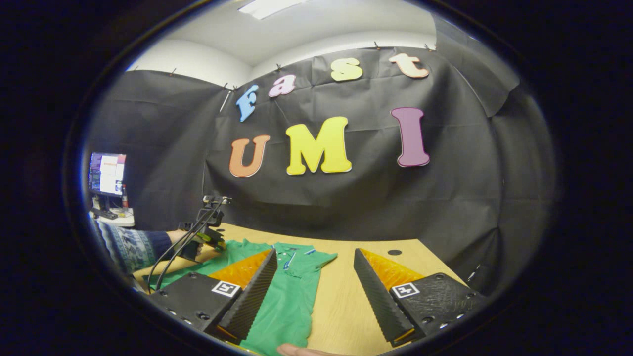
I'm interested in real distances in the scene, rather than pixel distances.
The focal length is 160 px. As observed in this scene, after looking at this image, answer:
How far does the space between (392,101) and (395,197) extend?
0.532m

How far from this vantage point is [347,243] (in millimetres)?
638

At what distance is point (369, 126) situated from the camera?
68.1cm

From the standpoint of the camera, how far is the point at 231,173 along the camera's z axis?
96.0 centimetres

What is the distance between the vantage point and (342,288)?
312 mm

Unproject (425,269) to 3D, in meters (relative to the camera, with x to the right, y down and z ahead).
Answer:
(0.322, 0.297, 0.325)

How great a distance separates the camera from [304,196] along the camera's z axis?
0.795 metres

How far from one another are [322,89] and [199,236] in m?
1.005

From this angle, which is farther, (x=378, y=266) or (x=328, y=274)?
(x=328, y=274)

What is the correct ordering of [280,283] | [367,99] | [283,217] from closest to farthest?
[280,283] < [367,99] < [283,217]

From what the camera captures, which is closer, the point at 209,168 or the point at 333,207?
the point at 333,207

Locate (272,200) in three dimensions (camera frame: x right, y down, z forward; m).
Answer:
(-0.259, 0.113, 0.852)

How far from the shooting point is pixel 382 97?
65.3 centimetres

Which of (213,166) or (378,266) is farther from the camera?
(213,166)

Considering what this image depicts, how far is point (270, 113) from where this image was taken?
3.039ft

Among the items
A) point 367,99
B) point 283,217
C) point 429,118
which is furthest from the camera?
point 283,217

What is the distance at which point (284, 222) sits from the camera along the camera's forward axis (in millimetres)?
836

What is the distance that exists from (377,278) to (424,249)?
57.0 cm

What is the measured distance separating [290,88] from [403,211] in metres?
1.084

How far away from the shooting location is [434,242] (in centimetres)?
53.1

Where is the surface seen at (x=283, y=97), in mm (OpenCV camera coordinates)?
(-238, -648, 901)

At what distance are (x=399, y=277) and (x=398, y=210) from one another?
63.6 centimetres

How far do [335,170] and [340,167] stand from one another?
0.034 metres
